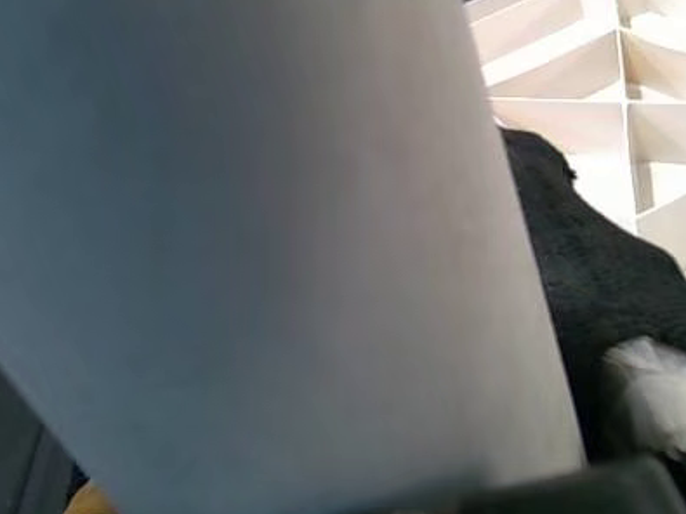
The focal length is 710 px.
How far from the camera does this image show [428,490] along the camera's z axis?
68 mm

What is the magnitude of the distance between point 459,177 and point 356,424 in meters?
0.023

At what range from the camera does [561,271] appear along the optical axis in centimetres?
7.4

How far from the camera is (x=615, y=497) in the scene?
6.0 centimetres

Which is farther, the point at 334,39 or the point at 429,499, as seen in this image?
the point at 429,499

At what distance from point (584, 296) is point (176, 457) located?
42 mm

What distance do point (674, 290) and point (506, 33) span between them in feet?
1.434

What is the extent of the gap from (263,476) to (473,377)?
2.1 cm

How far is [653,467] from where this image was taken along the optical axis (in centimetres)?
6.2

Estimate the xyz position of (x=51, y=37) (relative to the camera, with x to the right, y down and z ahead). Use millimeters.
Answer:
(-18, -14, 42)

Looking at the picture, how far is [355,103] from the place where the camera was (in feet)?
0.165

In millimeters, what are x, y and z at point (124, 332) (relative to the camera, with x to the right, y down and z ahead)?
(-17, 6, 54)

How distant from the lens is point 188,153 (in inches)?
1.86

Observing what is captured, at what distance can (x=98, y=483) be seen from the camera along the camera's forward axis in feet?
0.227

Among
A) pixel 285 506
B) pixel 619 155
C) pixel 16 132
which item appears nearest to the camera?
pixel 16 132

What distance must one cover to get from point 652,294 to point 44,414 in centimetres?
6.0

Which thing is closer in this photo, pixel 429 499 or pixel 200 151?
pixel 200 151

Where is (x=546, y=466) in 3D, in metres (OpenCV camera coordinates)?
(0.020, 0.021, 0.073)

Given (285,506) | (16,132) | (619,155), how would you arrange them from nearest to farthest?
(16,132), (285,506), (619,155)

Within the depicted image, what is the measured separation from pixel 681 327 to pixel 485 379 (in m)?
0.020

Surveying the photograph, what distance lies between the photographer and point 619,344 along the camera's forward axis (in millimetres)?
70

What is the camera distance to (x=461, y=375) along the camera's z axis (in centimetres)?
6.5

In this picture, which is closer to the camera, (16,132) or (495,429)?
(16,132)
